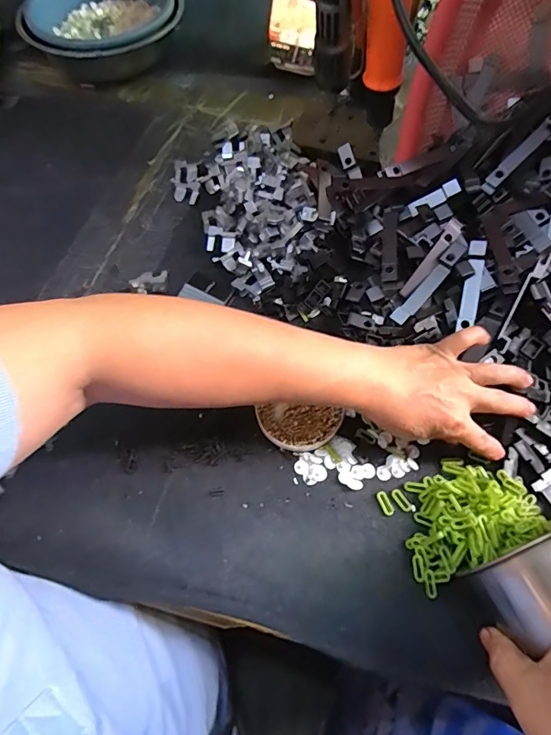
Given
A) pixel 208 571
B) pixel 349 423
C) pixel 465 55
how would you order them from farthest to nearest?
pixel 465 55 > pixel 349 423 > pixel 208 571

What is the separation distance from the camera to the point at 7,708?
0.218 metres

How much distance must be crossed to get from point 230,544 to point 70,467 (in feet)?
0.485

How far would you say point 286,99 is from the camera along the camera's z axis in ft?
2.012

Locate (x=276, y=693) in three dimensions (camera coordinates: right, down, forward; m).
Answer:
(0.002, 0.301, 0.451)

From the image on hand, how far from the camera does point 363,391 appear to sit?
324 millimetres

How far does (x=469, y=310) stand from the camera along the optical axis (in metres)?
0.416

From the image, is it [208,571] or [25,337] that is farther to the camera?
[208,571]

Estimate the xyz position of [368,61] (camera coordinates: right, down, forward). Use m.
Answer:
(0.099, -0.324, 0.456)

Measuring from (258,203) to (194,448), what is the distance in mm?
268

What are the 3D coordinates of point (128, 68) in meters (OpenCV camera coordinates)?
(-0.204, -0.417, 0.608)

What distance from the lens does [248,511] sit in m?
0.374

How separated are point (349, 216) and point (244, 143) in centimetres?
19.0

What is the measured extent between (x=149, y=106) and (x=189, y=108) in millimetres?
57

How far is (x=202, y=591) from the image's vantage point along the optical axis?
34.9 cm

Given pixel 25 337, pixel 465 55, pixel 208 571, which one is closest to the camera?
pixel 25 337

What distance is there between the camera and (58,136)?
0.575 metres

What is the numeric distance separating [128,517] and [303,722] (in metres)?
0.266

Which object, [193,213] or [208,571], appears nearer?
[208,571]

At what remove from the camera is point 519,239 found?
42.7 cm

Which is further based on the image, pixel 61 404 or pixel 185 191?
pixel 185 191

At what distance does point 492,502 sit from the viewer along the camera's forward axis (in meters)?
0.346

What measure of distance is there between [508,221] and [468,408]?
0.701ft
